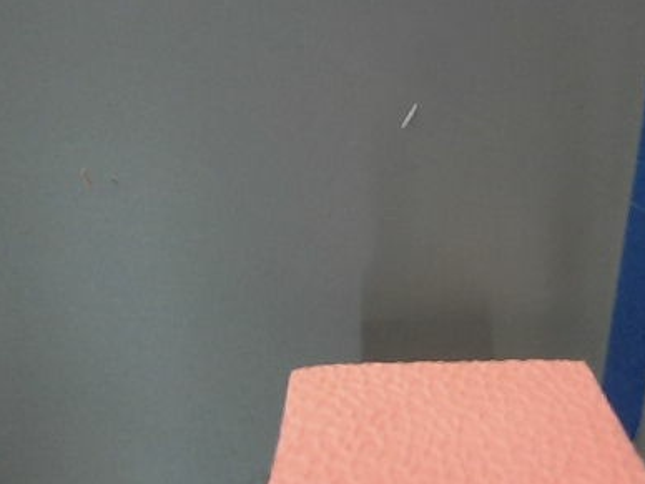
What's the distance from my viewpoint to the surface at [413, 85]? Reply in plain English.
168 mm.
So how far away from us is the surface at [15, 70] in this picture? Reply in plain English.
185 mm or so.
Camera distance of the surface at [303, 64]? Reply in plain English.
Estimated at 172 mm.
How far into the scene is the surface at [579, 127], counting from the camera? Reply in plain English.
The surface at [579, 127] sits about 163 mm away.
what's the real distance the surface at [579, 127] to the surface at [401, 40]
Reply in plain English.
Close to 43 mm.
